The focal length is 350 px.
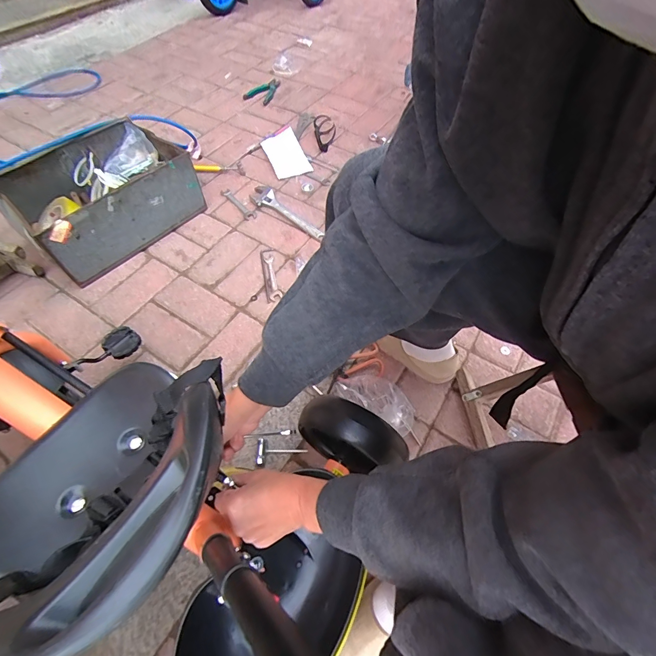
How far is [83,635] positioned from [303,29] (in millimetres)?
2019

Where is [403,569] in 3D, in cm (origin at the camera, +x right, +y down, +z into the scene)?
(6.3, 20.0, 29.3)

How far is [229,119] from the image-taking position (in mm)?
1228

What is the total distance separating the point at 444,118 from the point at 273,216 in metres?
0.83

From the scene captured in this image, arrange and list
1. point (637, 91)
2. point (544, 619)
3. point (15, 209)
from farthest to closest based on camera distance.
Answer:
point (15, 209) → point (544, 619) → point (637, 91)

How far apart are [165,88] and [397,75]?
88.5cm

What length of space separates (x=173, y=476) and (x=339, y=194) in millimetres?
317

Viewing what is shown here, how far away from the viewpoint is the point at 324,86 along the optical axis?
4.428 feet

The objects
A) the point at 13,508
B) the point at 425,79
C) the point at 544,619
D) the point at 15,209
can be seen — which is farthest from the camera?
the point at 15,209

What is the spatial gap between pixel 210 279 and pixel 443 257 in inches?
27.51

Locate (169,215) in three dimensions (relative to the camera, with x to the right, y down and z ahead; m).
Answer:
(-0.404, -0.287, 0.901)

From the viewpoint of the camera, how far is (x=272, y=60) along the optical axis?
54.89 inches

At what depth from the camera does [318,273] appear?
36.6 cm

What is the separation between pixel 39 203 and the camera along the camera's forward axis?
2.858 feet

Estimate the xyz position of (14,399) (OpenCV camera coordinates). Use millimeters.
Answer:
(-351, 80, 396)

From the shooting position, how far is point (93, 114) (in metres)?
1.19

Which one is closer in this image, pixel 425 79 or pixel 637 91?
pixel 637 91

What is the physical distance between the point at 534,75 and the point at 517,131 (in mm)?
28

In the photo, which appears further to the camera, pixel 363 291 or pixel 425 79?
pixel 363 291

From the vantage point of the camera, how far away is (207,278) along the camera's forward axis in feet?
2.88

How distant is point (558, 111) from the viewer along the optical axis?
18.2 cm

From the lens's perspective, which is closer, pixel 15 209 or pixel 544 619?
pixel 544 619

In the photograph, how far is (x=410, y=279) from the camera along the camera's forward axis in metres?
0.31
